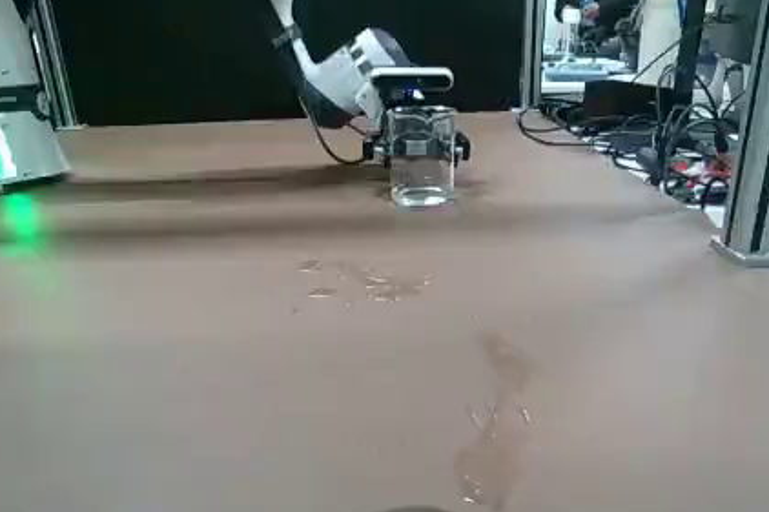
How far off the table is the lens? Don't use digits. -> Twenty-four centimetres
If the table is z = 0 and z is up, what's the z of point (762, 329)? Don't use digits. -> Zero centimetres
